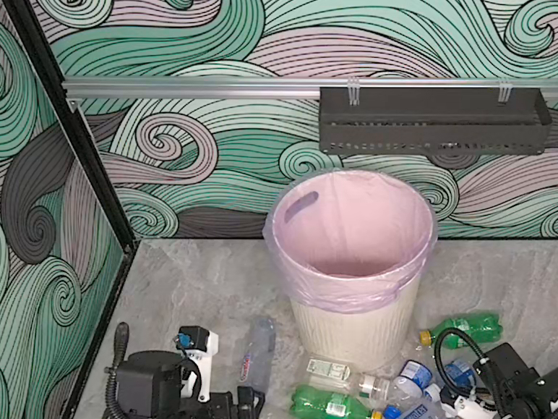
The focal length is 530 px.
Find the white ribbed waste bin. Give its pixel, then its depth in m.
(345, 341), 0.918 m
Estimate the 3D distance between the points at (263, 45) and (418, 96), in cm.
28.9
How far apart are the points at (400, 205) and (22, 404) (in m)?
0.732
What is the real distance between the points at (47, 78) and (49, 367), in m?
0.521
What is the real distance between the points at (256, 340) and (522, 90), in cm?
67.7
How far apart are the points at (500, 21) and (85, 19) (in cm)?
70.2
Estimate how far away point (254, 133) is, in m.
1.065
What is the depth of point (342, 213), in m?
0.989
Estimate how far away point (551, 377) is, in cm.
66.5
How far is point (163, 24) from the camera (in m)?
0.872
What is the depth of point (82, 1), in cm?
86.9
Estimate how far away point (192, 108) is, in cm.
102.2
